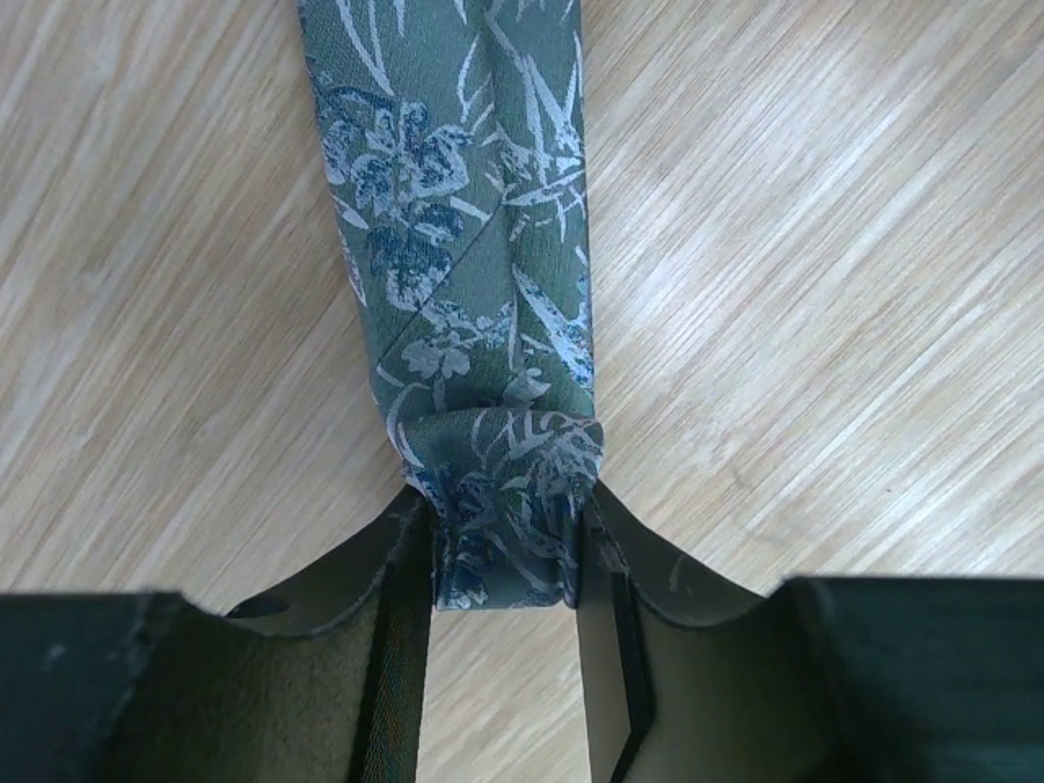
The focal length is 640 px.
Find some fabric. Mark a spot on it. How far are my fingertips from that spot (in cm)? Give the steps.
Where the fingertips would meet: at (509, 473), depth ≈ 14.9 cm
Fabric: at (447, 98), depth ≈ 11.0 cm
Ahead = object depth − fingertip depth = 11.0 − 14.9 = -3.9 cm
Right of the fingertips ≈ -1.0 cm
Down from the fingertips ≈ -6.9 cm
Distance = √(ahead² + right² + down²) = √((-3.9)² + (-1.0)² + (-6.9)²) = 8.0 cm
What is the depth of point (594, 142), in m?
0.13
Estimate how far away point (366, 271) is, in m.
0.12
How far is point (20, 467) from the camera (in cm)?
14.4
